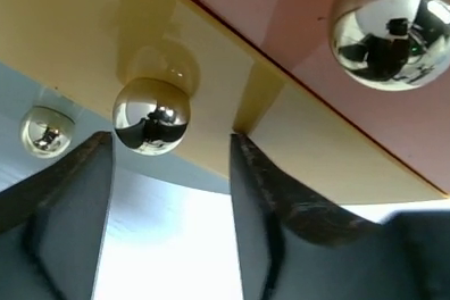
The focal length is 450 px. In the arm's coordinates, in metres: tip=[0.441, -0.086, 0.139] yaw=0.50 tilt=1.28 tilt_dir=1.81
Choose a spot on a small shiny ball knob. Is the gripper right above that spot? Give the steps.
Small shiny ball knob: at (150, 108)
Going straight down, the gripper lands at: (26, 174)
Offset right in the image ≈ -0.022 m (measured parallel to the ground, though from here the point appears right of the landing spot)
Offset up in the image ≈ 0.003 m
Image right, in the arm's axes = (cos(yaw), sin(yaw)) = (cos(0.50), sin(0.50)) = (0.878, 0.479)
Image up, in the arm's axes = (-sin(yaw), cos(yaw)) = (-0.479, 0.878)
Move = offset right × image right + offset up × image up = -0.022 × (0.878, 0.479) + 0.003 × (-0.479, 0.878) = (-0.021, -0.008) m
Target = tip + move = (0.441, -0.086) + (-0.021, -0.008) = (0.420, -0.094) m
Distance to move = √((-0.021)² + (-0.008)²) = 0.022 m
Lined up (within 0.02 m)? 0.022 ≥ 0.02, so no
